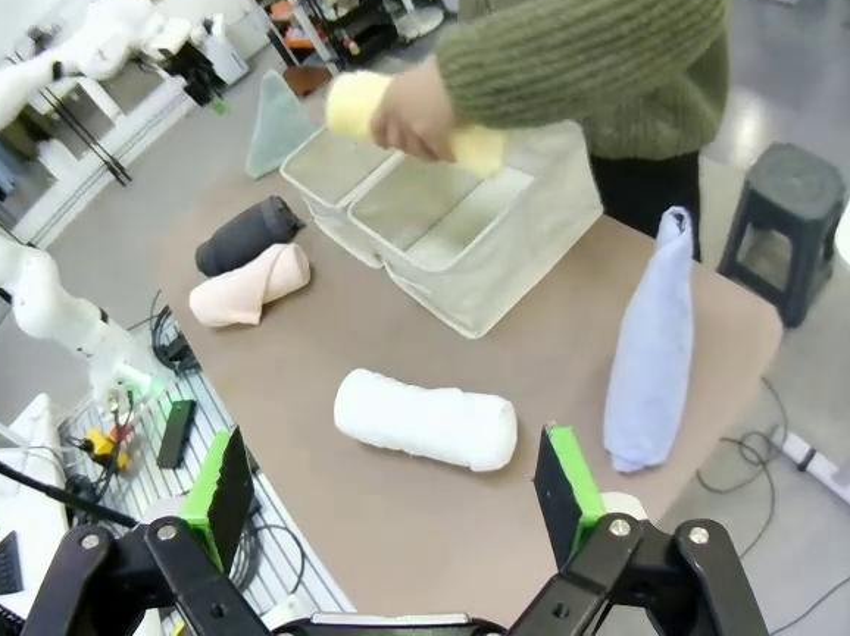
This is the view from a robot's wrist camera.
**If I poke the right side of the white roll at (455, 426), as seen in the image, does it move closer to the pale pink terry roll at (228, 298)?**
Yes

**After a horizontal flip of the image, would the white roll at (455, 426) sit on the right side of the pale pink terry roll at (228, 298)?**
No

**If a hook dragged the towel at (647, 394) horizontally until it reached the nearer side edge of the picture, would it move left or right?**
Right

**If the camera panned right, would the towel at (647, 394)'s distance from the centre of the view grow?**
No

